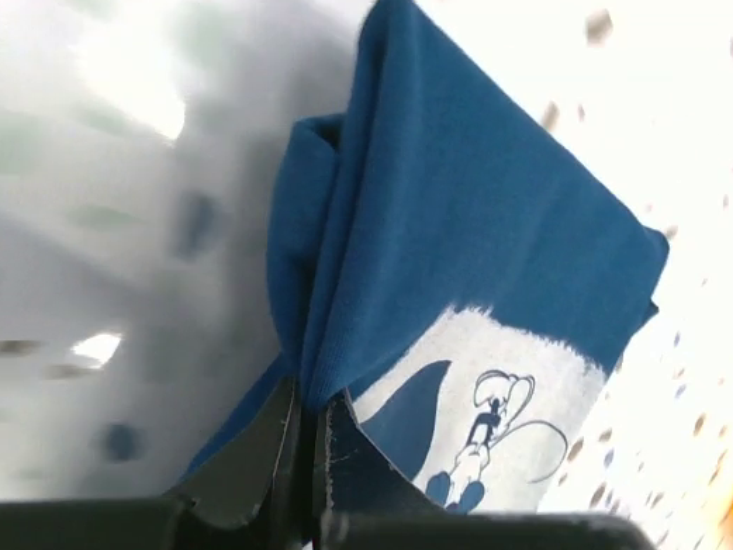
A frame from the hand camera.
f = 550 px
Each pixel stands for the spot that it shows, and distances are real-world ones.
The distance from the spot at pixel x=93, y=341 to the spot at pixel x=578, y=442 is 0.29 metres.
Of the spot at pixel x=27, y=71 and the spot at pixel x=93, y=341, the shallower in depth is the spot at pixel x=27, y=71.
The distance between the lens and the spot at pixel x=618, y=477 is 0.39 metres.
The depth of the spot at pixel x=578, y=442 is 0.34 metres.
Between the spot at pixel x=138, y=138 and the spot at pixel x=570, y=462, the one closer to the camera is the spot at pixel x=138, y=138.
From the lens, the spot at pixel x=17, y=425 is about 0.15 metres away.
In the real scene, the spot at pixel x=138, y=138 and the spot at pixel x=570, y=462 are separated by 0.31 metres, point to point.
